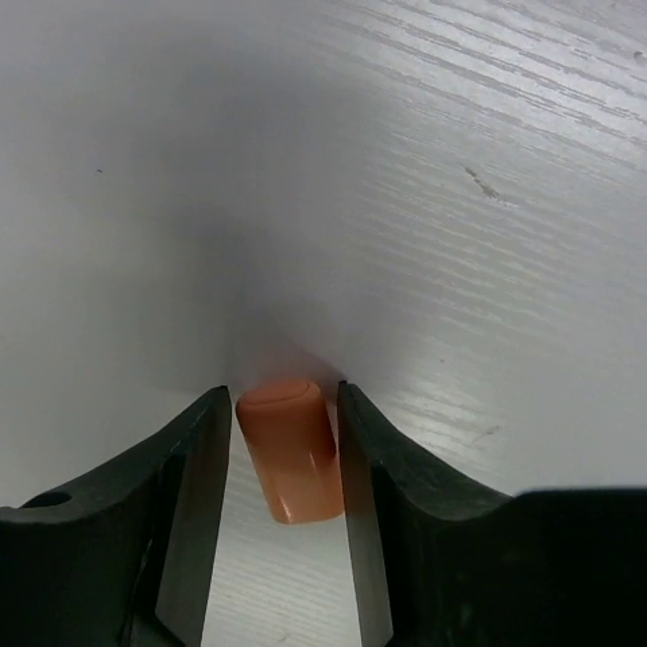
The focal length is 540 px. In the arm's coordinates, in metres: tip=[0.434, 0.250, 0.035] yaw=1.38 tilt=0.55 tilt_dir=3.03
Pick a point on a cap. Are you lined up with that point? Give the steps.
Cap: pixel (287, 452)
Where the gripper would land: (283, 396)
Error right in the image ≈ 0.002 m
Error up in the image ≈ -0.009 m
Image right, in the arm's axes = (cos(yaw), sin(yaw)) = (cos(1.38), sin(1.38)) = (0.190, 0.982)
Image up, in the arm's axes = (-sin(yaw), cos(yaw)) = (-0.982, 0.190)
Move = error right * image right + error up * image up = 0.002 * (0.190, 0.982) + (-0.009) * (-0.982, 0.190) = (0.009, 0.000) m
Target = tip + move = (0.434, 0.250) + (0.009, 0.000) = (0.443, 0.250) m
Distance to move = sqrt(0.009^2 + 0.000^2) = 0.009 m
Lined up (within 0.02 m)? 0.009 < 0.02, so yes
